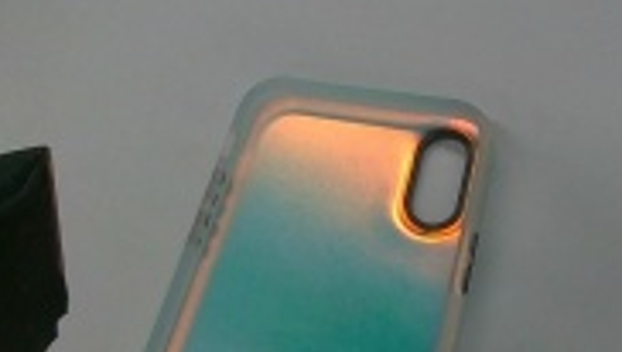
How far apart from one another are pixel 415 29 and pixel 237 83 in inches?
2.25

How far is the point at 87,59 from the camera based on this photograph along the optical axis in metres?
0.249

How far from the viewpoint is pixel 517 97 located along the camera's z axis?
206 mm

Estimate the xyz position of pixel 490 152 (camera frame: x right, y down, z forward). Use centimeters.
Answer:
(4.8, -0.7, 20.0)

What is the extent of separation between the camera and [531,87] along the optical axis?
207 millimetres

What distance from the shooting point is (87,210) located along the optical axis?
0.726 feet

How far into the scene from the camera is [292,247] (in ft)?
0.659

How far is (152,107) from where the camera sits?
0.234 metres

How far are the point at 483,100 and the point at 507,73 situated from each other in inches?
0.45

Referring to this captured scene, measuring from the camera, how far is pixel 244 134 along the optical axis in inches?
8.69

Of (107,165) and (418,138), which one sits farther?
(107,165)

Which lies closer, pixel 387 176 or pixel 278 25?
pixel 387 176

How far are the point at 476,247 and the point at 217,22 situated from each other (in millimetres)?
114

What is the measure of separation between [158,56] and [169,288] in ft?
0.265

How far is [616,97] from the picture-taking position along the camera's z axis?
7.86 inches

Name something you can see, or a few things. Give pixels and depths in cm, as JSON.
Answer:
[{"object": "phone case", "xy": [319, 340], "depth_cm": 18.8}]

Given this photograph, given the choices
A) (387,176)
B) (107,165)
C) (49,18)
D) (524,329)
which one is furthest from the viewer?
(49,18)

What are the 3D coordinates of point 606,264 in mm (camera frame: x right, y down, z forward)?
(72, 21, 181)
